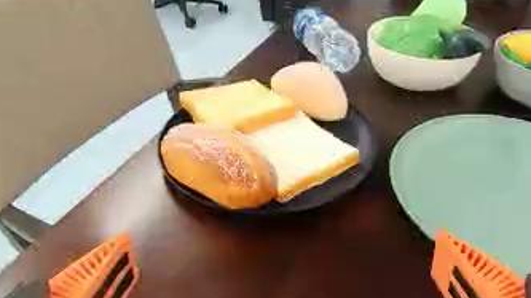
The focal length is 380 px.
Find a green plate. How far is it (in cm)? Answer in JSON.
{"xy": [515, 187], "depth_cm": 40.9}
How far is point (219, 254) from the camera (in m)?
0.350
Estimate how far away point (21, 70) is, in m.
0.576
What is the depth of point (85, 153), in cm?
153.1
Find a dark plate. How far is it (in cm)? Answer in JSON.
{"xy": [353, 128], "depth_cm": 48.4}
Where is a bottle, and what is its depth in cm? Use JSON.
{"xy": [327, 40], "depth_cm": 60.7}
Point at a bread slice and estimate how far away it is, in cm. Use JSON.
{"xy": [306, 155], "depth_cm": 42.1}
